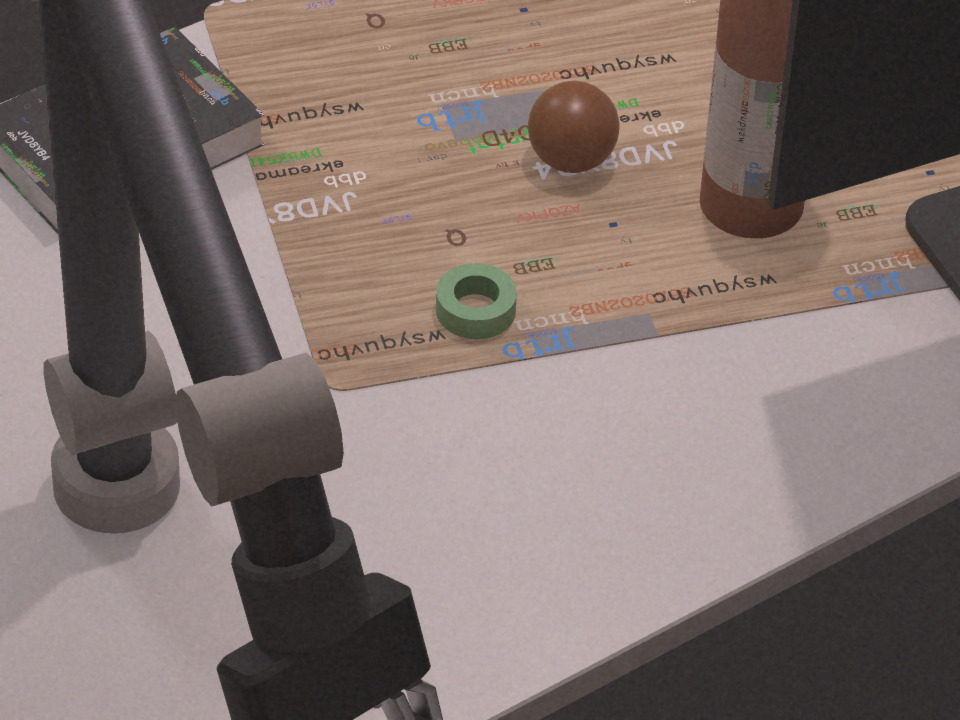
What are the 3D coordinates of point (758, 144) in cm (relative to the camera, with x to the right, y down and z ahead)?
(19.5, -15.1, 246.7)

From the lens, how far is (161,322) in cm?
245.8

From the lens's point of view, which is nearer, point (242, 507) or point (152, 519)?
point (242, 507)

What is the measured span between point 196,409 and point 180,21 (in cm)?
192.4

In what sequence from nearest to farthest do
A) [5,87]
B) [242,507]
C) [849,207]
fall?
[242,507] → [849,207] → [5,87]

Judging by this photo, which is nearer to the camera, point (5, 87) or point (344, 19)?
point (344, 19)

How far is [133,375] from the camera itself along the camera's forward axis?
7.367 feet

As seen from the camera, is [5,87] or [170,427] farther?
[5,87]

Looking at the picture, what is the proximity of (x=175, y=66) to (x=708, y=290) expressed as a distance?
433 mm

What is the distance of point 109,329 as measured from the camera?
7.242ft

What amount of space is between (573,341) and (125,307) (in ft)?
1.260

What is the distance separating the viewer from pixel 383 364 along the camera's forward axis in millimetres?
2435

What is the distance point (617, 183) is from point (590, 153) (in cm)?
4.3

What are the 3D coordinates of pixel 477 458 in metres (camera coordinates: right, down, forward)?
(-0.002, 0.067, 2.379)

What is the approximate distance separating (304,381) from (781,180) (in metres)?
0.601

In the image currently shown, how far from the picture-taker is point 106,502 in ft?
7.540

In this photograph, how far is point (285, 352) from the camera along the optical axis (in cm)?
244.2

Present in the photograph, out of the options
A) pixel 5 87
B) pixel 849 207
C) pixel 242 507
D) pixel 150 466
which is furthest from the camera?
pixel 5 87

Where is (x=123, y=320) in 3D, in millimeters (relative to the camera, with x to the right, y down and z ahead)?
(-223, -25, 2207)

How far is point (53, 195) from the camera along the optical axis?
2497mm

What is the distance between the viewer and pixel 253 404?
1812 millimetres

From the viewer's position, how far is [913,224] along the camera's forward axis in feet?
8.311

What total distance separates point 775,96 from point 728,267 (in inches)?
5.60
